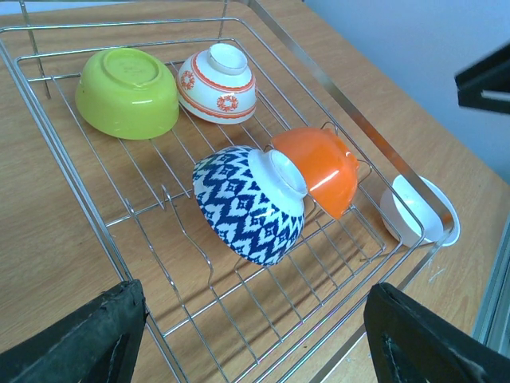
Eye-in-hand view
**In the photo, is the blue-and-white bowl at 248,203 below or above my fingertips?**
above

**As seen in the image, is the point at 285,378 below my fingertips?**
yes

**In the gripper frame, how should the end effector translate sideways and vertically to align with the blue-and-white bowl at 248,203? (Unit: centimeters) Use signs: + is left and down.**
(0.6, 4.0)

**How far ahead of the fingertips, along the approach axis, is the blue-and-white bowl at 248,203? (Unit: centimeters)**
13.4

